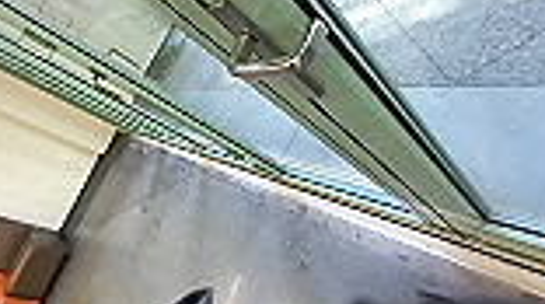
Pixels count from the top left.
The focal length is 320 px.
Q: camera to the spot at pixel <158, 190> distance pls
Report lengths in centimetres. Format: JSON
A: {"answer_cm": 286.2}
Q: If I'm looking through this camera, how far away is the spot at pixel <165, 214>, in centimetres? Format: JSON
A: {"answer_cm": 258.8}
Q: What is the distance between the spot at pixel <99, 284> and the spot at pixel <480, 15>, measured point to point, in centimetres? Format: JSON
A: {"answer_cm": 339.3}
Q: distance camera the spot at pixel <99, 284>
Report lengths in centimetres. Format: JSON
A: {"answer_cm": 284.0}
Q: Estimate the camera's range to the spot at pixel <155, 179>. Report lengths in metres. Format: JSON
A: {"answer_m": 3.034}
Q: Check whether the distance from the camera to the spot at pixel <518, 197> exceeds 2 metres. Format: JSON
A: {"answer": false}
